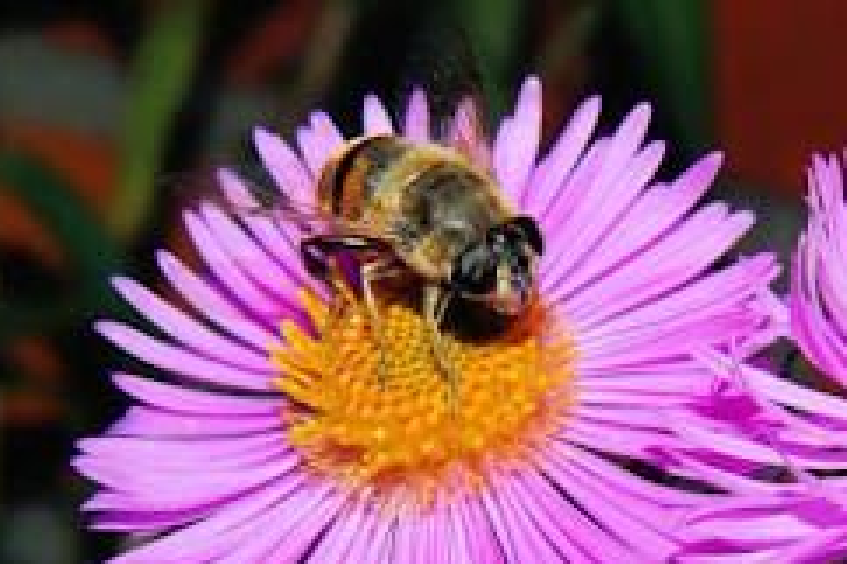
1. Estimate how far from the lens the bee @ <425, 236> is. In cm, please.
16.5 centimeters
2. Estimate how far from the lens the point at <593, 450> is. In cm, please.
16.4 centimeters
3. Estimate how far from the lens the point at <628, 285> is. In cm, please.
16.4 centimeters
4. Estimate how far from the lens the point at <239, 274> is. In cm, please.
16.7 centimeters
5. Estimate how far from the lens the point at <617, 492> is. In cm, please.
16.0 centimeters
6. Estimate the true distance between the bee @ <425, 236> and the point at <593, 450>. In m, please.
0.014 meters
